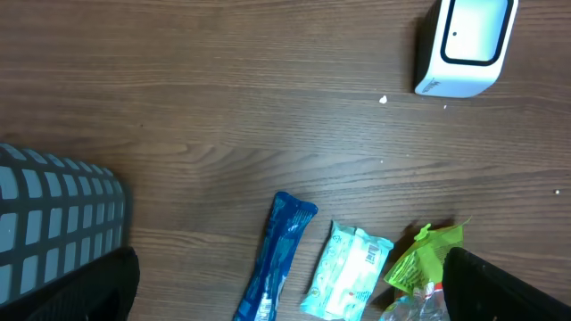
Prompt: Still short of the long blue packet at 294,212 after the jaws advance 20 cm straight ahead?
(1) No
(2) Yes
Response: (2)

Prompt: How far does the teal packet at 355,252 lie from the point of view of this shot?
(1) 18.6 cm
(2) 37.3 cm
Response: (2)

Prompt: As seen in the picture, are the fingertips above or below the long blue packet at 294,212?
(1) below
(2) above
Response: (1)

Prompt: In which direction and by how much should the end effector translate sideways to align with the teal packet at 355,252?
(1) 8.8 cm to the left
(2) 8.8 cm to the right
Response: (2)

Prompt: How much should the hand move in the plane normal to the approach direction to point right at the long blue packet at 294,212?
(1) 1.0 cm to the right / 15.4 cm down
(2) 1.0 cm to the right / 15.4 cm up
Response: (1)

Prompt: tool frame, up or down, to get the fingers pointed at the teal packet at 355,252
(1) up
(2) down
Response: (2)

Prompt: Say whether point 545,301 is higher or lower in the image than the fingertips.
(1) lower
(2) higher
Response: (1)

